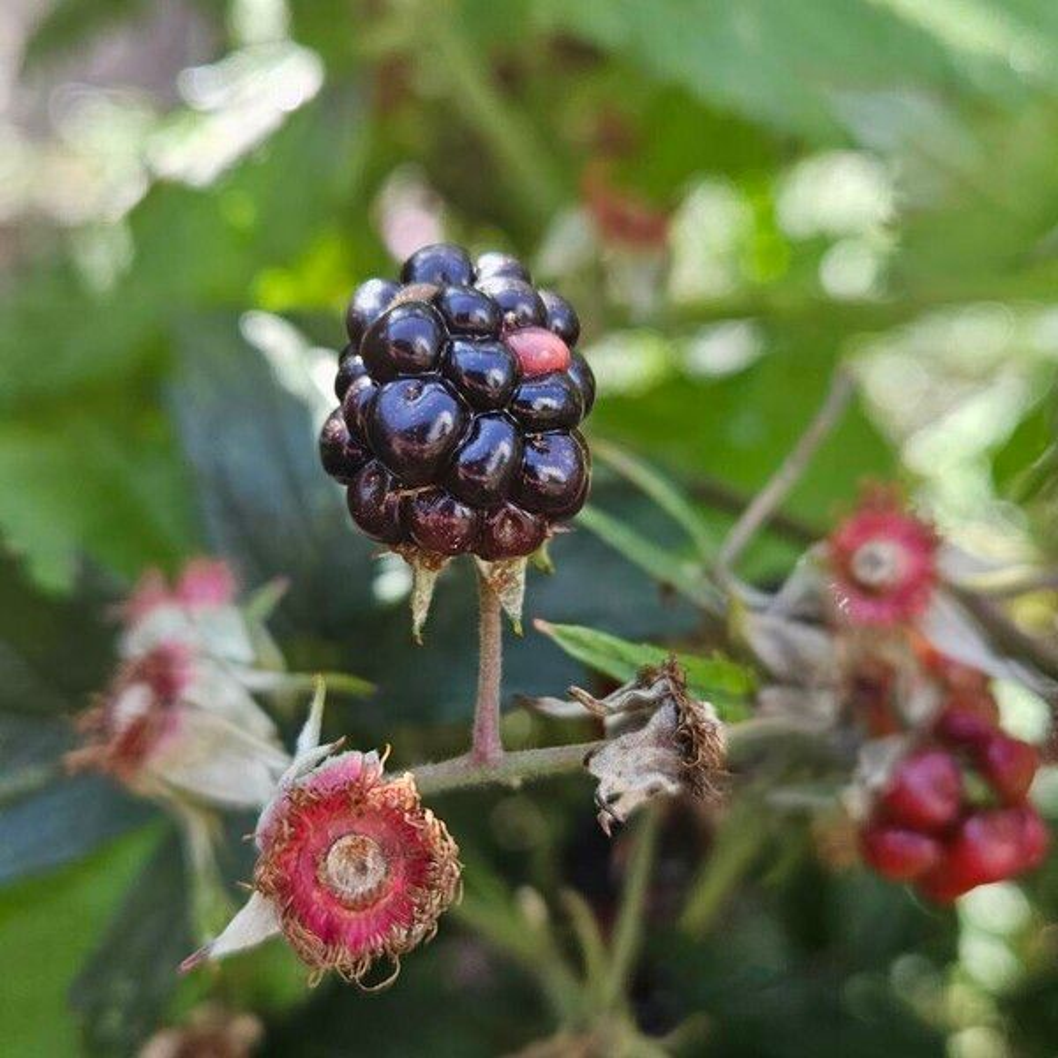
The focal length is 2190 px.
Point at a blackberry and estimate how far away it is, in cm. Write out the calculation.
Location: (461, 409)
Edge pixels: (454, 247), (464, 551)
Span in the image = sqrt((464 - 454)^2 + (551 - 247)^2) = 304 px
True span ≈ 1.9 cm
Distance from the camera = focal length * true span / span in the image = 2190 * 1.9 / 304 = 13.7 cm
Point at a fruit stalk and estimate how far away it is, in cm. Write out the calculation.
Location: (787, 473)
Edge pixels: (718, 573), (850, 374)
Span in the image = sqrt((850 - 718)^2 + (573 - 374)^2) = 239 px
True span ≈ 1.8 cm
Distance from the camera = focal length * true span / span in the image = 2190 * 1.8 / 239 = 16.5 cm
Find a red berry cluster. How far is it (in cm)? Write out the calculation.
Location: (958, 799)
Edge pixels: (937, 901), (983, 674)
Span in the image = sqrt((983 - 937)^2 + (901 - 674)^2) = 232 px
True span ≈ 1.6 cm
Distance from the camera = focal length * true span / span in the image = 2190 * 1.6 / 232 = 15.1 cm
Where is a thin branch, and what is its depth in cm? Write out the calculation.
Location: (572, 760)
Edge pixels: (417, 782), (804, 729)
Span in the image = sqrt((804 - 417)^2 + (782 - 729)^2) = 391 px
True span ≈ 2.4 cm
Distance from the camera = focal length * true span / span in the image = 2190 * 2.4 / 391 = 13.4 cm
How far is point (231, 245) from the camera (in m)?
0.23
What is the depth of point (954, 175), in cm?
21.0
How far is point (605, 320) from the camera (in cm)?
22.7
